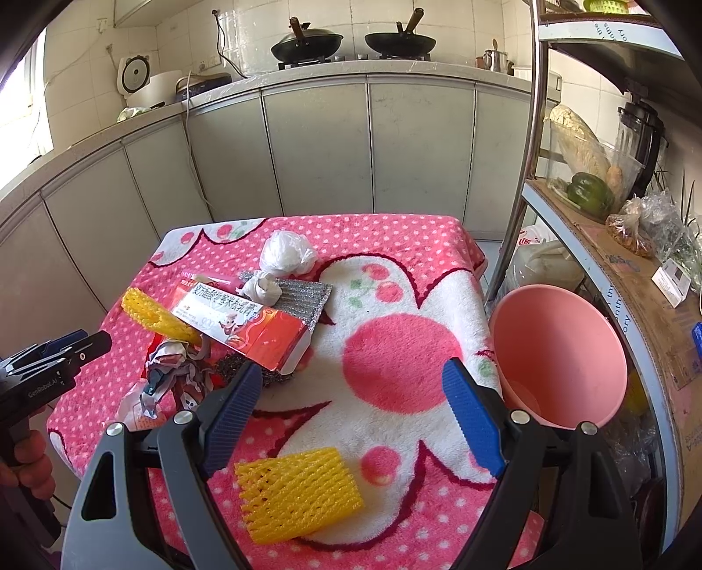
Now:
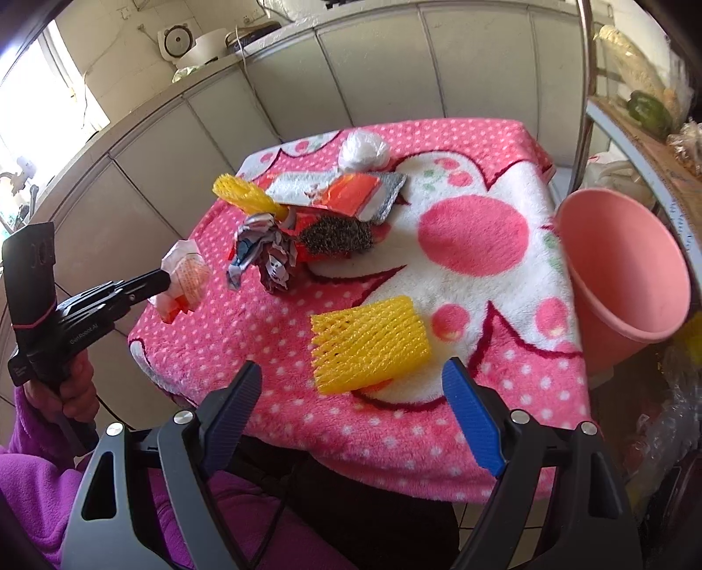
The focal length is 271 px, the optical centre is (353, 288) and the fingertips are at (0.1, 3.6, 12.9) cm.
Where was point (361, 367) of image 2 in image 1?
[294, 522]
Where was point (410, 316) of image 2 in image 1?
[339, 471]
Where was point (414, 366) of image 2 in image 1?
[347, 515]
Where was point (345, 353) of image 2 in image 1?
[276, 508]
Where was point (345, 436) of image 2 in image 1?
out of view
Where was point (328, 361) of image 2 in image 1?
[261, 517]
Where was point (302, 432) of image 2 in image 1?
out of view
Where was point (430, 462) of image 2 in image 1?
out of view
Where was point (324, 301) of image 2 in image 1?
[245, 436]
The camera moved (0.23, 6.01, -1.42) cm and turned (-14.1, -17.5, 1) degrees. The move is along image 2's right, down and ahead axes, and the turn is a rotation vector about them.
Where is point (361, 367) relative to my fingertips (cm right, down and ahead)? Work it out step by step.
Match in image 1: (294, 522)
Lens distortion: too large to triangulate
Depth by eye ≈ 16.4 cm
Right of the camera = (x - centre x) · depth / focal length = (361 - 353) · 16.4 / 271 = 0.5 cm
Down from the camera = (y - centre y) · depth / focal length = (367 - 288) · 16.4 / 271 = 4.8 cm
Offset = (right, down, depth) - fingertips = (0.5, 4.8, 16.4) - (0.1, 3.6, 12.9) = (0.4, 1.2, 3.5) cm
Between the fingers? no
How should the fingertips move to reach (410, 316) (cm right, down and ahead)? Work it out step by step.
Match in image 1: (339, 471)
Lens distortion: too large to triangulate
Depth by eye ≈ 17.9 cm
Right of the camera = (x - centre x) · depth / focal length = (410 - 353) · 17.9 / 271 = 3.8 cm
Down from the camera = (y - centre y) · depth / focal length = (316 - 288) · 17.9 / 271 = 1.8 cm
Offset = (right, down, depth) - fingertips = (3.8, 1.8, 17.9) - (0.1, 3.6, 12.9) = (3.7, -1.8, 5.0) cm
Between the fingers? no
